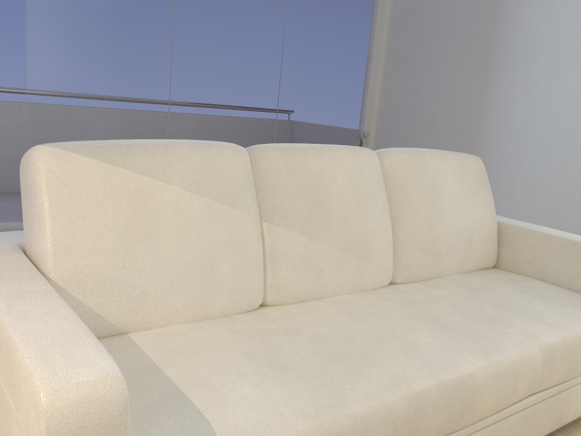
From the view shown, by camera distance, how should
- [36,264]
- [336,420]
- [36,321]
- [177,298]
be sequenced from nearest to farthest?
[36,321], [336,420], [36,264], [177,298]

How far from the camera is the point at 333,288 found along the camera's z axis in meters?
1.85

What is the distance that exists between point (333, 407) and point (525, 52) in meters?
3.82

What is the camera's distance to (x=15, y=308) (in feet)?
3.44

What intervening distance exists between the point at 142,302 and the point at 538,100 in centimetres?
366

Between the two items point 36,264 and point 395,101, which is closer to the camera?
point 36,264

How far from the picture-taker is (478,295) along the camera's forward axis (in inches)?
79.1

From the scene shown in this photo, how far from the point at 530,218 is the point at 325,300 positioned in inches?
117

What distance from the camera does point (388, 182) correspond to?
2098mm

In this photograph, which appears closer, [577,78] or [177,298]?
[177,298]

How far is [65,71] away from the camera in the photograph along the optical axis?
3676mm

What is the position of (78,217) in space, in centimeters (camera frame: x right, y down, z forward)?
(-51, 0, 136)

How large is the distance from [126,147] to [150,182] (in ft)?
0.37

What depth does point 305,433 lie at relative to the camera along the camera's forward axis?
112cm

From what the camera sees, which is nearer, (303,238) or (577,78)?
(303,238)

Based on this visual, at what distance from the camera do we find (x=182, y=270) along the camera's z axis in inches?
59.4

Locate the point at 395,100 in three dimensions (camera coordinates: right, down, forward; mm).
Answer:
(972, -1088, 5239)

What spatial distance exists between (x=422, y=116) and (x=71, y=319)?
4.41m

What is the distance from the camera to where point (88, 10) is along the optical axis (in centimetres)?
368

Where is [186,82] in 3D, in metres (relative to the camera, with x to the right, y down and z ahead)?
(-0.77, -1.02, 4.22)

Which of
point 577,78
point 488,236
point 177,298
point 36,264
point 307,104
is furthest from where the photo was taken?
point 307,104

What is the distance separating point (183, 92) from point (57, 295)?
329cm

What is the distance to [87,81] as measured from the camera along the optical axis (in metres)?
3.77
